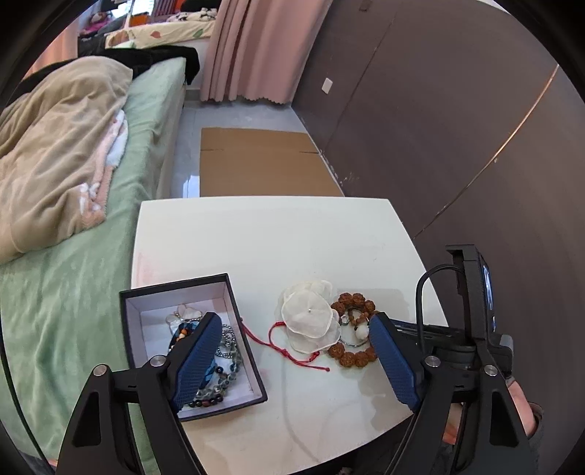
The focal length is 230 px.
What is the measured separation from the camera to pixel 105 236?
225 mm

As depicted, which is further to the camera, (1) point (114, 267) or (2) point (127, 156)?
(2) point (127, 156)

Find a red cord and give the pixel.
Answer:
(286, 352)

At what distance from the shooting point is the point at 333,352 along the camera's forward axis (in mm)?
236

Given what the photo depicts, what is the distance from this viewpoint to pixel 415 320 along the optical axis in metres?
0.29

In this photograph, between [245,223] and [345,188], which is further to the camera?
[345,188]

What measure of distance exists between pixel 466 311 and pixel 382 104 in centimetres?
95.0

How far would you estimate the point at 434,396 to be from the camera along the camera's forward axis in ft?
0.17

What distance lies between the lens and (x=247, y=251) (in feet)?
0.91

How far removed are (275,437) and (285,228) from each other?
0.870 feet

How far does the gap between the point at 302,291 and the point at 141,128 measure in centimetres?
48.8

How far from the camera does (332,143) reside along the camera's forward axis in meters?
1.13

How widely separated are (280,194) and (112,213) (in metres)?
0.79

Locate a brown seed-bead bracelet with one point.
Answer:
(353, 350)

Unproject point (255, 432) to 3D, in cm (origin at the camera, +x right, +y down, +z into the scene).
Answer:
(-3.9, 17.9, 17.1)

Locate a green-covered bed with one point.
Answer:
(73, 292)

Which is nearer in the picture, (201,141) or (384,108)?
(384,108)

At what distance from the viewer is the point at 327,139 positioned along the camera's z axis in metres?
1.17

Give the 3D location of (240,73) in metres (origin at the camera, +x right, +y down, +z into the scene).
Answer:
(-0.356, -1.193, 1.098)

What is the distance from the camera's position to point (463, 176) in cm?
51.8
